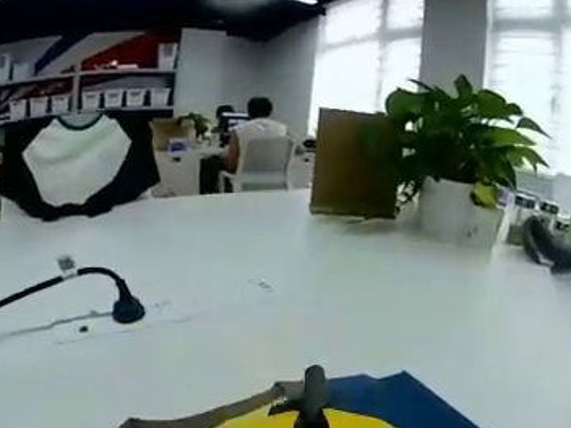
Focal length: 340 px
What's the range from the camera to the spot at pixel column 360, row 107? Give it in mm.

3349 mm.

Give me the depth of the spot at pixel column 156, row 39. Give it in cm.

Approximately 432.0 cm.

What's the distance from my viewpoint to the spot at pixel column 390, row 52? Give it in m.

2.929 m.

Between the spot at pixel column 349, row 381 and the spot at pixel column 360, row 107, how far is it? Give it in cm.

roughly 342.1 cm

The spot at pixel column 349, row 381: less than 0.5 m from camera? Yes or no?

Yes.

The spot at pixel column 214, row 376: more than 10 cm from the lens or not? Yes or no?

Yes.

